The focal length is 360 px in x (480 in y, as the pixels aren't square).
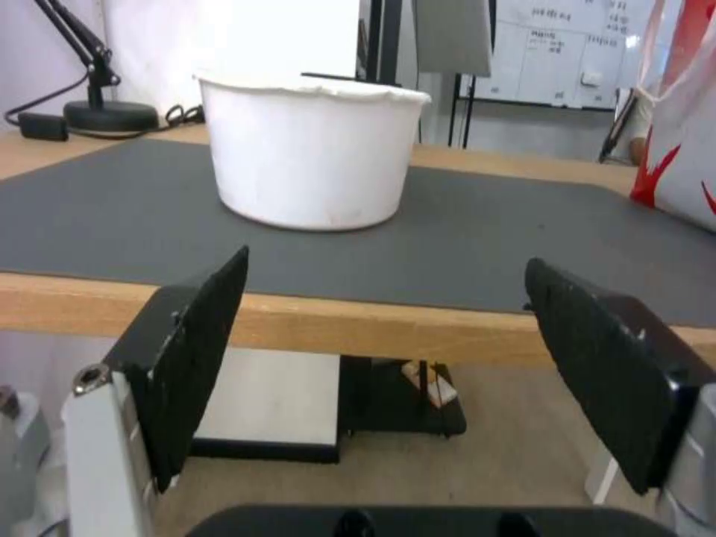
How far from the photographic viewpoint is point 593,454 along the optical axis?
126.6cm

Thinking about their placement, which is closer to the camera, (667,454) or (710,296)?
(667,454)

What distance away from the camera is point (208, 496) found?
1.019m

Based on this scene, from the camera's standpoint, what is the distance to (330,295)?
24.8cm

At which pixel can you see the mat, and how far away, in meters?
[463, 238], 0.352 meters

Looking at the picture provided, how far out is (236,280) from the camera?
11.9 centimetres

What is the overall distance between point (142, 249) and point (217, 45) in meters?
0.647

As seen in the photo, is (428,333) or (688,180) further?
(688,180)

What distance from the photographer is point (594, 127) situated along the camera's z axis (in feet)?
9.680

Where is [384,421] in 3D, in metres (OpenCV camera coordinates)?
(0.091, 0.382, 1.218)

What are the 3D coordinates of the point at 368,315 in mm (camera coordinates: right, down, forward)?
(7, 22, 238)

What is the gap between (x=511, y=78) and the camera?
8.796 feet

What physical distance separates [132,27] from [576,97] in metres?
2.961

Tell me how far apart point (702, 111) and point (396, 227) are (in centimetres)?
38.8

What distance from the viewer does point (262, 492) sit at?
1042 mm

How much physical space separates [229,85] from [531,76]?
294.5cm

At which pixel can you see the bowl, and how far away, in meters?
(310,152), 0.292 meters

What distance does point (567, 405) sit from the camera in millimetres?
1452

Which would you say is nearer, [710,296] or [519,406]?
[710,296]
